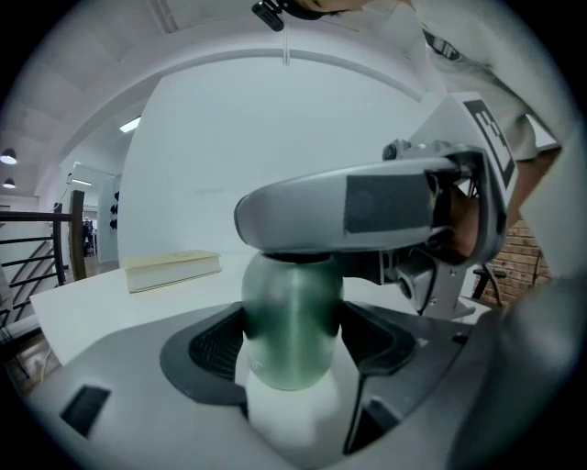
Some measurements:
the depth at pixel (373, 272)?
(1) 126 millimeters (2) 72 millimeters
(1) 126 millimeters
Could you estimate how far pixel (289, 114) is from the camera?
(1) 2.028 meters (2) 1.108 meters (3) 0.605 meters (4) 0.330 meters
(3) 0.605 meters
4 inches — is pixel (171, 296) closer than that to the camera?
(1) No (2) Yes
(1) No
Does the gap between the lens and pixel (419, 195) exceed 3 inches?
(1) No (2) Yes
(1) No
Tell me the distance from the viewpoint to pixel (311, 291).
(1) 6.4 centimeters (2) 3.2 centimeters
(1) 6.4 centimeters
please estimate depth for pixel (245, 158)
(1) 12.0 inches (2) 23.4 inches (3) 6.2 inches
(2) 23.4 inches
